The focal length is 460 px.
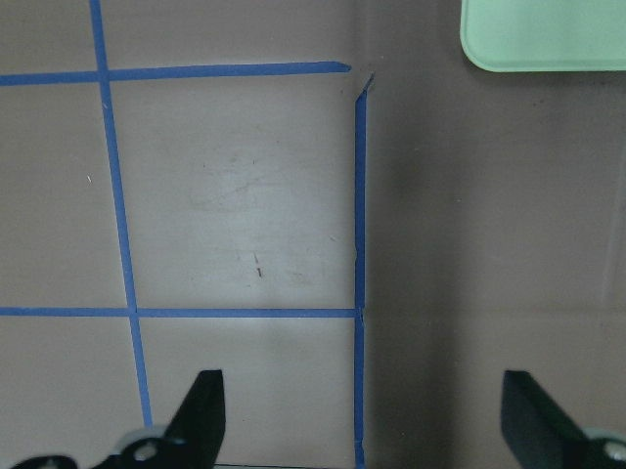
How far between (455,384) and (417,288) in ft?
0.386

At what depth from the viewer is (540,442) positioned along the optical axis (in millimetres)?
111

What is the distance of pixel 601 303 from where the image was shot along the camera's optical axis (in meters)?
0.454

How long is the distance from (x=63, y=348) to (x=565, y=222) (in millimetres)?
543

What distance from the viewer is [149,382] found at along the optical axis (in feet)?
1.680

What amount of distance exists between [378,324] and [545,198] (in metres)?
0.204

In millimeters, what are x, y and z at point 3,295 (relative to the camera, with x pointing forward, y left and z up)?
(495, 346, -67)

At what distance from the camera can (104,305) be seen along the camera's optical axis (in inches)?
19.30

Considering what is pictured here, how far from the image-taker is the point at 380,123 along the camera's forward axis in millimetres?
423

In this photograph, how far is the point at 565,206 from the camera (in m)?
0.431

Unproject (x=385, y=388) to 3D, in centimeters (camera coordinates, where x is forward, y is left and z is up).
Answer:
(49.4, -7.0, -16.7)

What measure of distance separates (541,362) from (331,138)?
0.316 m

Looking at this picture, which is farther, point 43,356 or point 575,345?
point 43,356

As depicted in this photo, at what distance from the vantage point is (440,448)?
1.671ft

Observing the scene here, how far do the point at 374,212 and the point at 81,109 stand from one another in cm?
29.7

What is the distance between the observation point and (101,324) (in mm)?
496

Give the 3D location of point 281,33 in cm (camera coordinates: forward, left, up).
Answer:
(40.7, 3.6, 17.9)

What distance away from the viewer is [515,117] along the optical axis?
41.4 cm

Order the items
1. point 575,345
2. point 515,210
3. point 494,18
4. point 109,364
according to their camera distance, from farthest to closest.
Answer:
1. point 109,364
2. point 575,345
3. point 515,210
4. point 494,18

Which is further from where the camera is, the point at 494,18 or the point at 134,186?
the point at 134,186

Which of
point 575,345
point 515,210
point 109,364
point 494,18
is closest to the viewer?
point 494,18

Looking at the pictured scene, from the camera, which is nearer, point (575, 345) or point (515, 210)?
point (515, 210)

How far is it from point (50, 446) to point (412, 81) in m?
0.580
